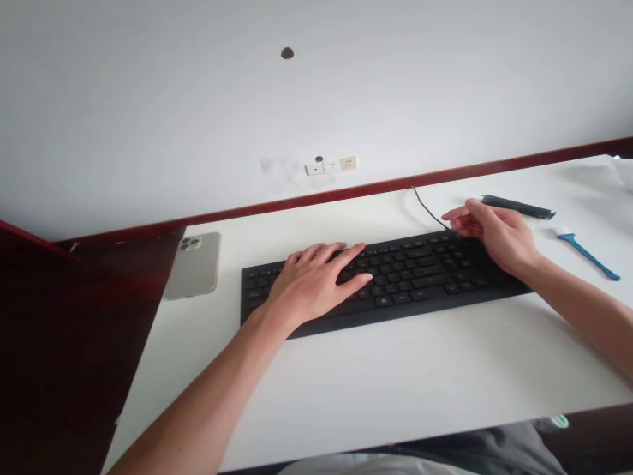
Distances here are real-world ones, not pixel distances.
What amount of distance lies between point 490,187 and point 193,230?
60.0 centimetres

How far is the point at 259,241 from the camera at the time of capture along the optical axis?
50.1cm

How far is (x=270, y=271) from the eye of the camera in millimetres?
426

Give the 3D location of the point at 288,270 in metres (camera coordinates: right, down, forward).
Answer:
(-0.039, 0.061, 0.388)

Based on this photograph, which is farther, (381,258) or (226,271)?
(226,271)

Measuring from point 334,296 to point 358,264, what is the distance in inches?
3.13

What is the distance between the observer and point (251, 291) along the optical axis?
0.41 meters

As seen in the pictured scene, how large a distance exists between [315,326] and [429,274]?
181 mm

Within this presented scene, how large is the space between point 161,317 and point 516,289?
511 millimetres

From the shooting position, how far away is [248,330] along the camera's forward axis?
0.32 meters

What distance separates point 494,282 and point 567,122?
1.64 m

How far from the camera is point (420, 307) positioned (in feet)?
1.14

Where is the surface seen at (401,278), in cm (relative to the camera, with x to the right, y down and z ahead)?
(12.0, 7.5, 37.2)

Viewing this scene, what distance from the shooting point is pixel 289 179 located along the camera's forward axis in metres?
1.35

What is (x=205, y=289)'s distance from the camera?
448 millimetres

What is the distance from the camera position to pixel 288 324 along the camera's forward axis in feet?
1.06

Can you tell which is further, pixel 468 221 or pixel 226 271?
pixel 226 271

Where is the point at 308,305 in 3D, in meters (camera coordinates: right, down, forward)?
(-0.009, 0.108, 0.331)

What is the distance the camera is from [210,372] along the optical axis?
299 mm

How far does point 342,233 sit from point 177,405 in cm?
35.3
